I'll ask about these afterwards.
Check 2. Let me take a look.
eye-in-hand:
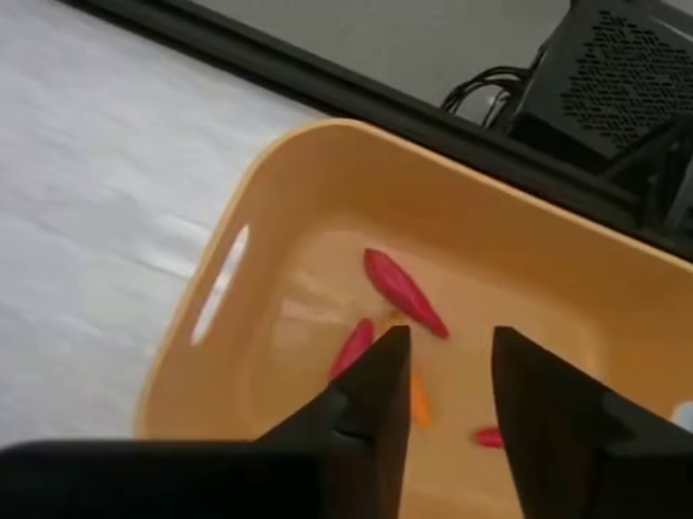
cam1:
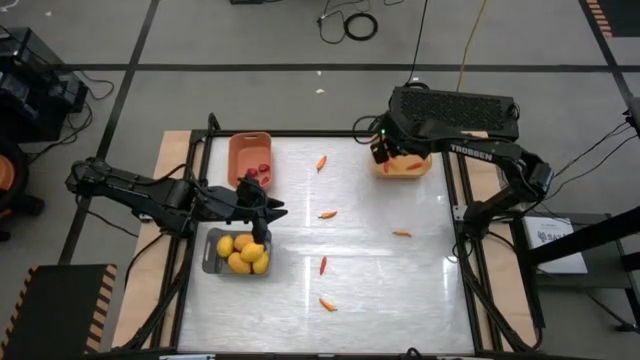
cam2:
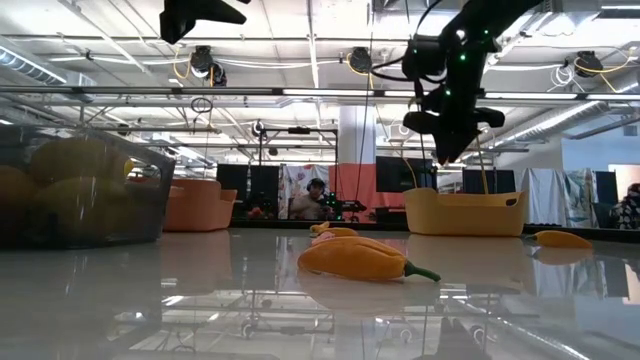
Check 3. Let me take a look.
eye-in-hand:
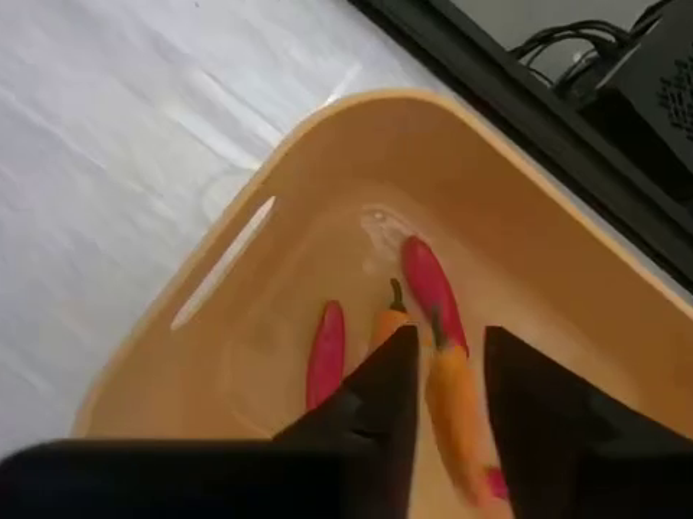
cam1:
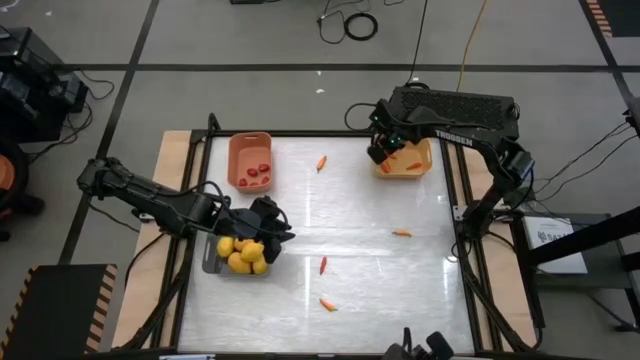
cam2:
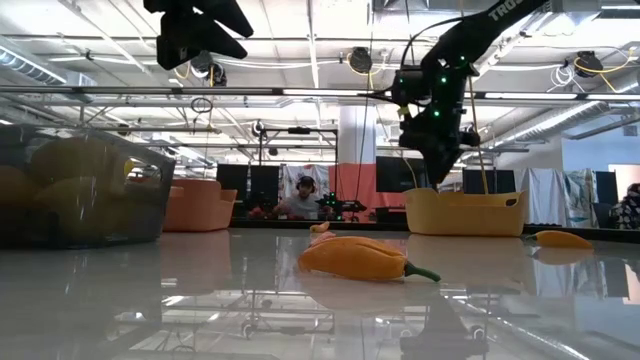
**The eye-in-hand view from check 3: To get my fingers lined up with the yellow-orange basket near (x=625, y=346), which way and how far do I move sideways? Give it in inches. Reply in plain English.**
The left/right displacement of the yellow-orange basket near (x=625, y=346) relative to the tool tip is 3.1 inches to the right.

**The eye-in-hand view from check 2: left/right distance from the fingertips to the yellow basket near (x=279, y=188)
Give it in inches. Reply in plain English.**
The arm's lateral step to align the jaws with the yellow basket near (x=279, y=188) is 2.4 inches to the left.

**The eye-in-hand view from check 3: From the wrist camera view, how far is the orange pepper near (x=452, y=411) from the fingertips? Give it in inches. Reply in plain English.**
Measured at the fingertips, my distance to the orange pepper near (x=452, y=411) is 4.1 inches.

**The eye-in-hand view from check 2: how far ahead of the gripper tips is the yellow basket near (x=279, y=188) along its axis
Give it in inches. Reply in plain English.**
The along-axis distance from the fingertips to the yellow basket near (x=279, y=188) works out to 3.3 inches.

